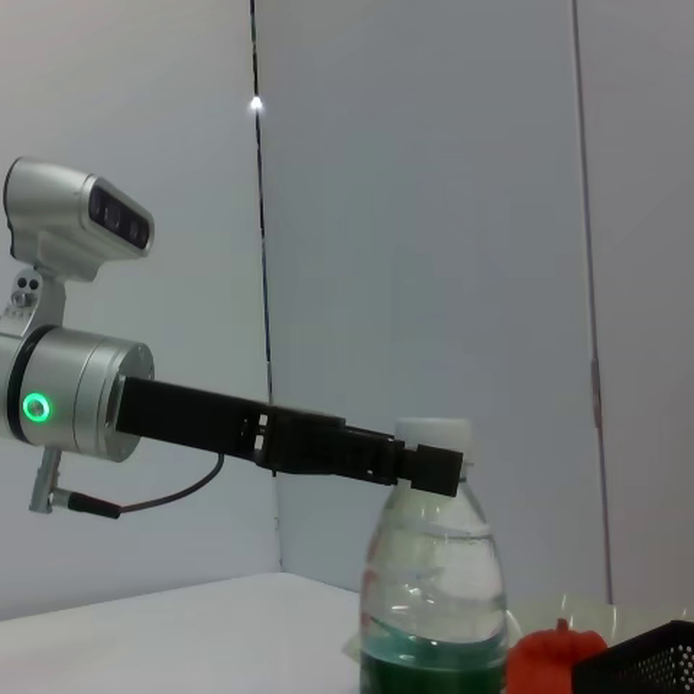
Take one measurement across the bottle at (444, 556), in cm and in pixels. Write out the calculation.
Actual span ~ 5.0 cm
Opposite edges: (367, 556), (496, 556)
Apparent span = 496 - 367 = 129 px
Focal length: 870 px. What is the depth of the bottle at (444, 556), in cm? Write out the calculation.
Depth = focal length * actual span / apparent span = 870 * 5.0 / 129 = 33.7 cm
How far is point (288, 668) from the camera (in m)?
0.628
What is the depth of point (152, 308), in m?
0.896
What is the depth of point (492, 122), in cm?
69.2
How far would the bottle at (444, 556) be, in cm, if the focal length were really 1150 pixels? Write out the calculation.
Depth = focal length * actual span / apparent span = 1150 * 5.0 / 129 = 44.6 cm
